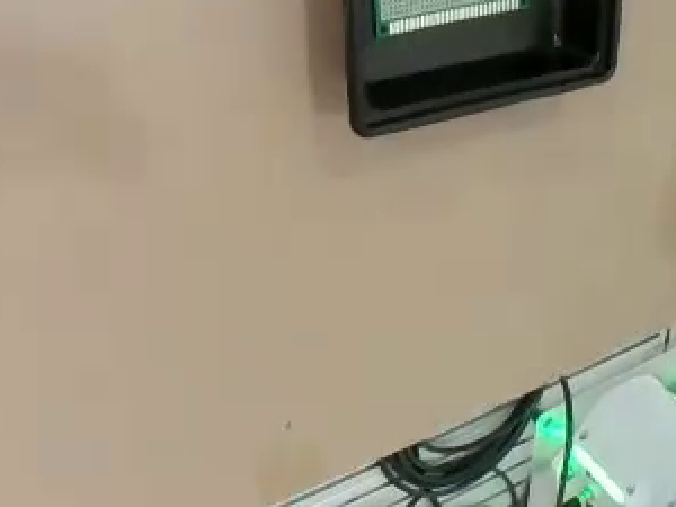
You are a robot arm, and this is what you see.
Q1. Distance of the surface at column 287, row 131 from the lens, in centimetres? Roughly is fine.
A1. 34 cm.

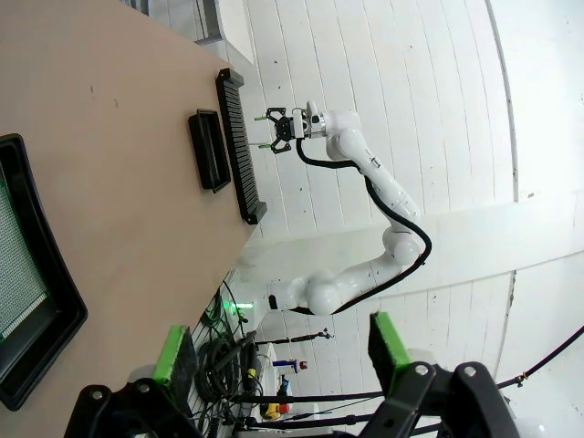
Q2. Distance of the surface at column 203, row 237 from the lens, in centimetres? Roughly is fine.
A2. 68 cm.

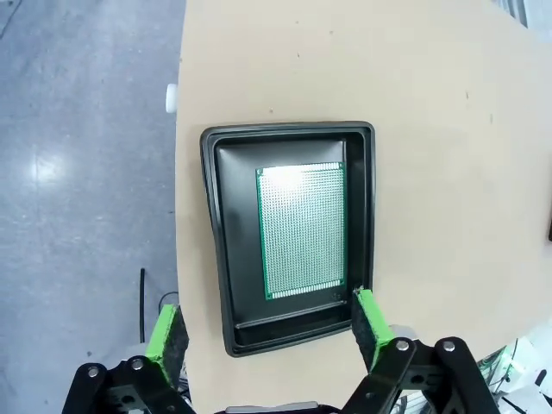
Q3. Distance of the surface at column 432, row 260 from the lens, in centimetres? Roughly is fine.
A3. 33 cm.

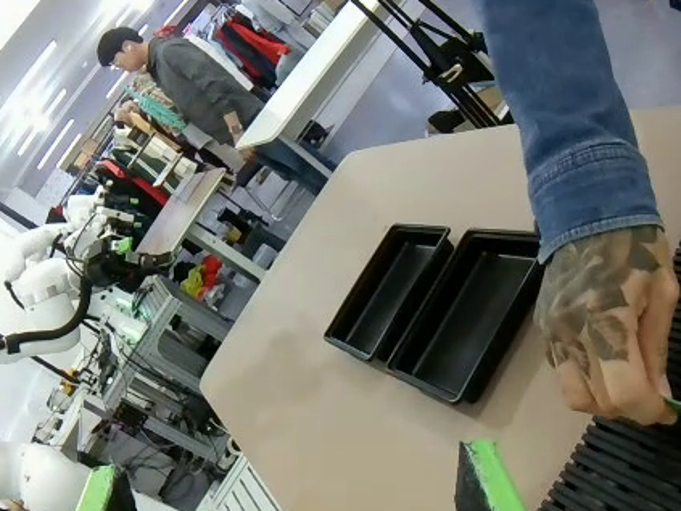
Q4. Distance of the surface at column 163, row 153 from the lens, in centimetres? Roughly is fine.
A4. 387 cm.

